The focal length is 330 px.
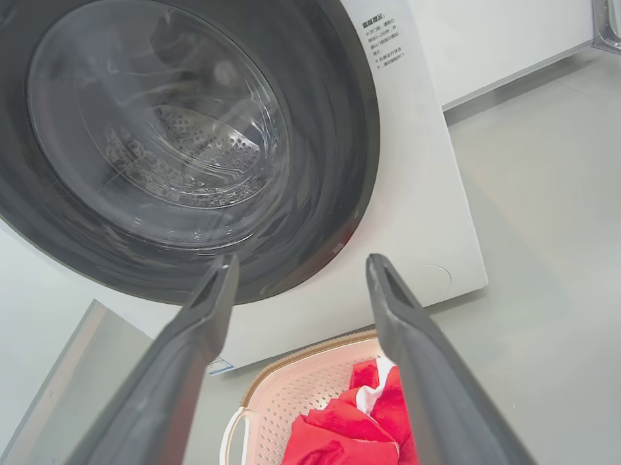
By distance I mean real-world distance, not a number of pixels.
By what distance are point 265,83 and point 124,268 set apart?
331 millimetres

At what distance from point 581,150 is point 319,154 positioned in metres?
0.673

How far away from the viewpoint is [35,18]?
30.8 centimetres

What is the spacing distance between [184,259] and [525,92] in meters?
1.099

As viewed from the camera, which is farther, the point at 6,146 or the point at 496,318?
the point at 496,318

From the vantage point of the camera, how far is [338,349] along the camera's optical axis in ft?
1.515

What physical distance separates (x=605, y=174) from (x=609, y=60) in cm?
54.4

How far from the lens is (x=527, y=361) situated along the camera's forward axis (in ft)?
1.465

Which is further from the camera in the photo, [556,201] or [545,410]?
[556,201]

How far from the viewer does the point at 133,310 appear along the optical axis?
54.4 centimetres

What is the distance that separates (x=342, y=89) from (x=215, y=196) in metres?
0.233

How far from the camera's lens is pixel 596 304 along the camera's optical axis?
0.455m

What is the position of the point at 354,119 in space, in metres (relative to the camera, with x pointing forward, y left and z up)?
(0.349, -0.047, 0.119)

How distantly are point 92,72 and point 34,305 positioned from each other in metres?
0.945

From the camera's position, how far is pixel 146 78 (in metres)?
0.382

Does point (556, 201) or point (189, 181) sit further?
point (556, 201)

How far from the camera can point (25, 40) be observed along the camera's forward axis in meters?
0.321

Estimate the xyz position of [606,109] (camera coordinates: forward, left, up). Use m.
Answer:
(0.764, -0.709, 0.298)

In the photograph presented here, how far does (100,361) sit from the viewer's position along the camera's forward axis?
3.271 feet

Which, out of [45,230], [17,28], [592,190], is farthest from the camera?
[592,190]

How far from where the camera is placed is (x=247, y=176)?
0.458m

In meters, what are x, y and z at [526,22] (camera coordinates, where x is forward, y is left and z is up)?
(0.850, -0.562, 0.548)

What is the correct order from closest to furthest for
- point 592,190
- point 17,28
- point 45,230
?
point 17,28 < point 45,230 < point 592,190
